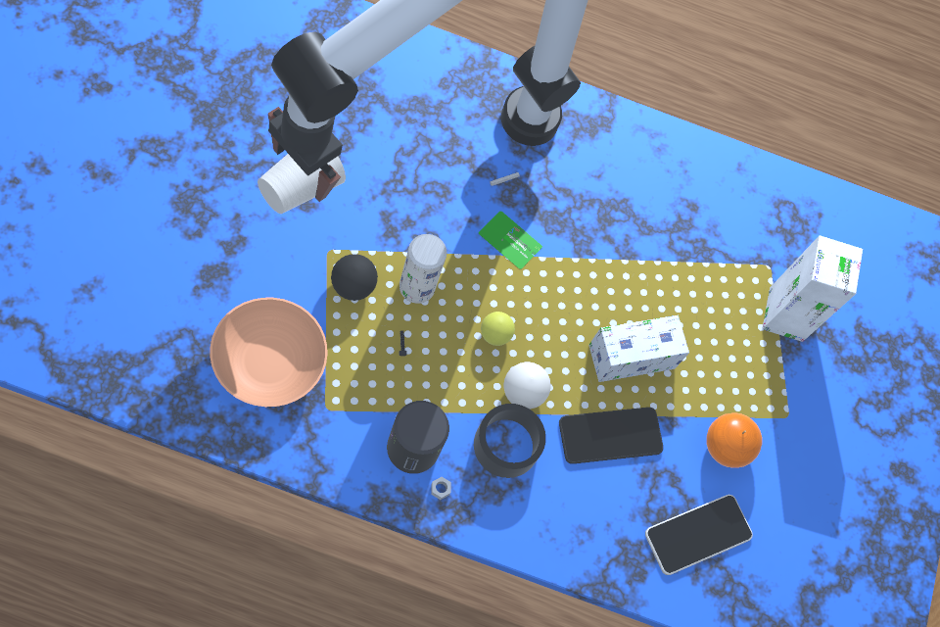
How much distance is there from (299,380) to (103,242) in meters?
0.349

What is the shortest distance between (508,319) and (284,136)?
45.8cm

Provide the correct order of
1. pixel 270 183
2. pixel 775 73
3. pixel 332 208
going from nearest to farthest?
1. pixel 270 183
2. pixel 332 208
3. pixel 775 73

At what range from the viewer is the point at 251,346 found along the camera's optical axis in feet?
6.064

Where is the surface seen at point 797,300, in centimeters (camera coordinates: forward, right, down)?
(187.2, 46.8, -1.9)

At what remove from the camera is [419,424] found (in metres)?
1.733

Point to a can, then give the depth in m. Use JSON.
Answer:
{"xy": [417, 437], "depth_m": 1.726}

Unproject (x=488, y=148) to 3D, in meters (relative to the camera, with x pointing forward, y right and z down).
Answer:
(2.029, 0.028, -0.256)

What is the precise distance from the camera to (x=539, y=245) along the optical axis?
197.9 centimetres

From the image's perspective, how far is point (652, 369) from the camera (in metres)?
1.915

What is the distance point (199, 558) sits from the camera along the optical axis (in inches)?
100.39

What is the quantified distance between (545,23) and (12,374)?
86.9 centimetres

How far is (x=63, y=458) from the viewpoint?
8.468ft

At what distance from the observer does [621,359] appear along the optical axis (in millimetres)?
1853

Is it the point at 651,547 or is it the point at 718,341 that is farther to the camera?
the point at 718,341

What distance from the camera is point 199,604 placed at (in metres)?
2.518

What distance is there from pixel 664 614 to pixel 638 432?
0.847 ft

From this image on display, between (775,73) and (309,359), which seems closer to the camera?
(309,359)
